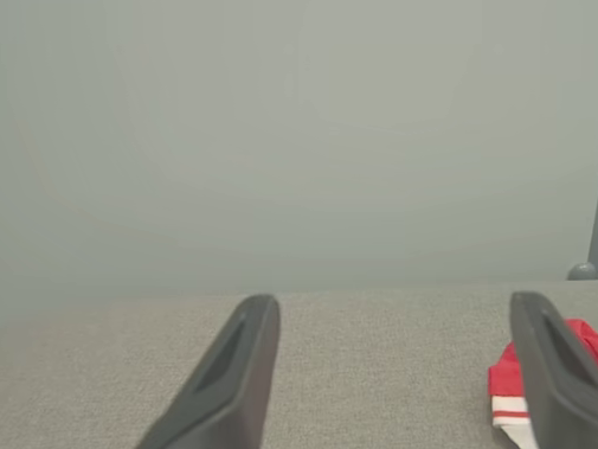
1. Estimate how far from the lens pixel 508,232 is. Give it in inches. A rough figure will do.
Somewhere near 30 in.
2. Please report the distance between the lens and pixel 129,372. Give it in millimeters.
It's roughly 435 mm from the lens.
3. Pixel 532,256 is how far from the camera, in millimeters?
Roughly 787 mm.
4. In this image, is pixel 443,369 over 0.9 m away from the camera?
no
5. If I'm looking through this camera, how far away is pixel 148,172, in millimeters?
772 mm from the camera.
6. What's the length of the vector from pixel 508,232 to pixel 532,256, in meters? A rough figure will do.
0.06 m or so.
